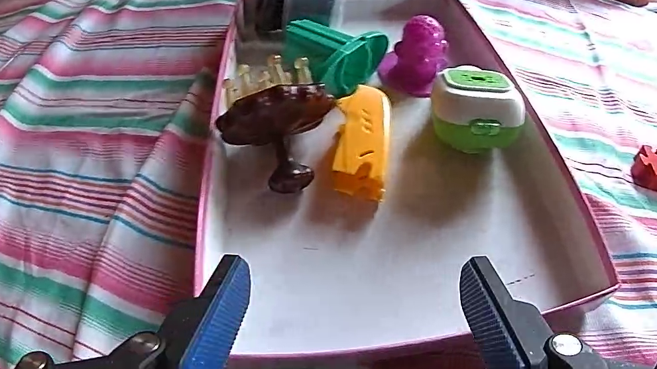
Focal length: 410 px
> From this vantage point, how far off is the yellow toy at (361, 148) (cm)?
Close to 20.9 centimeters.
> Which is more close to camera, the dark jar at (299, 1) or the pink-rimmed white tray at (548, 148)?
The pink-rimmed white tray sits closer.
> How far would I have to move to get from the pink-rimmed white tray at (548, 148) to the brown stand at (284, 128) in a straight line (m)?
Just about 0.147 meters.
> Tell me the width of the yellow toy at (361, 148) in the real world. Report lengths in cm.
Around 2.7 centimeters across.
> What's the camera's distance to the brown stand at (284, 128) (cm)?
Roughly 20.6 centimeters from the viewpoint.
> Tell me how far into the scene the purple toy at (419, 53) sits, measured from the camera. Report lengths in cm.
It's about 26.6 centimeters away.
